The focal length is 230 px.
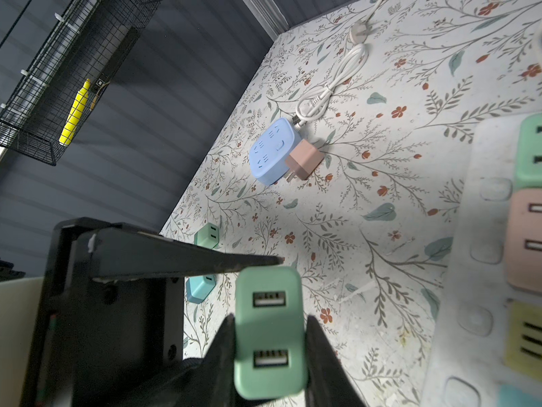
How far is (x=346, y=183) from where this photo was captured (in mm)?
286

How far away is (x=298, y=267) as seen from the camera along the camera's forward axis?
28.5cm

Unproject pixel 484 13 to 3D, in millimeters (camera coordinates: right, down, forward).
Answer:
(238, -198, 249)

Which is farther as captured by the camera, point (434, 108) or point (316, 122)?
point (316, 122)

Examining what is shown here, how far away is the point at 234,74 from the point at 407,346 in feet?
2.358

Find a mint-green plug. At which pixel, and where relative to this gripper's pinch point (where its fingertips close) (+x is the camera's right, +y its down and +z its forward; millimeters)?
(267, 331), offset (0, -6, -14)

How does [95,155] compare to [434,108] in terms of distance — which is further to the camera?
[95,155]

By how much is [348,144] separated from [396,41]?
0.543ft

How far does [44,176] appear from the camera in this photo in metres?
0.534

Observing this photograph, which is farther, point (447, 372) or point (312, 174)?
point (312, 174)

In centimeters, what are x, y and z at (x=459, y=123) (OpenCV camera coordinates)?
(18.5, -7.3, 22.1)

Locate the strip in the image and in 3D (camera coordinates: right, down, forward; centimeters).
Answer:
(486, 218), at (14.8, 0.9, 15.6)

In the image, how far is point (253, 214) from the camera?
15.60 inches

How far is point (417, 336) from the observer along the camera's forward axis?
7.11 inches

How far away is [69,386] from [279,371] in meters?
0.077

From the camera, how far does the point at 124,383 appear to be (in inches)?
4.20

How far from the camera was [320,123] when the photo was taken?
0.372m

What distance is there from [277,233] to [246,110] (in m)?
0.396

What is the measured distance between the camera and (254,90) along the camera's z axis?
624mm
